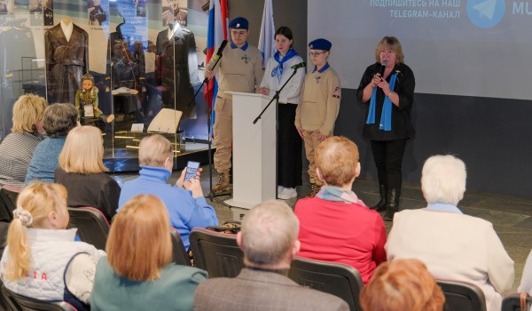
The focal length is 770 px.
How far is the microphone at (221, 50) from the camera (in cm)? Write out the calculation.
Edge pixels: (226, 39), (218, 59)
Physical size across the line of sight ≈ 19.0 cm
Size in the image = √((226 - 218)² + (59 - 39)²) = 22 px
Distance from the camera = focal length × physical size / size in the image = 770 × 19.0 / 22 = 665.0 cm
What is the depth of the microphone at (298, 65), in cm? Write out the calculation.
Edge pixels: (291, 68), (306, 63)
Physical size across the line of sight ≈ 14.4 cm
Size in the image = √((306 - 291)² + (68 - 63)²) = 16 px
Distance from the camera = focal length × physical size / size in the image = 770 × 14.4 / 16 = 693.0 cm
